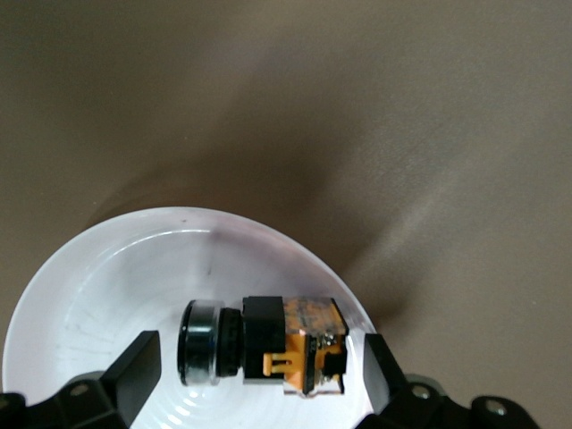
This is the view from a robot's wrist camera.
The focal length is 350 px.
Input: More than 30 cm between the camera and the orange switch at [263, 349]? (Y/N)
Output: N
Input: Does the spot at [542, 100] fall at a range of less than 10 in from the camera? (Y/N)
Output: Y
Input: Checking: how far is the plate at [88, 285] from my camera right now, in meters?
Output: The plate at [88, 285] sits about 0.171 m away.
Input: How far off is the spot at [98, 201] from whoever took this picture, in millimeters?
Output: Looks like 171 mm.
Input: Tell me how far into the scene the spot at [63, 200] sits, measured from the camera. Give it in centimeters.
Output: The spot at [63, 200] sits about 17.2 cm away.
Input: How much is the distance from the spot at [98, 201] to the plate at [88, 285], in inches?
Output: They're about 1.7 in apart.
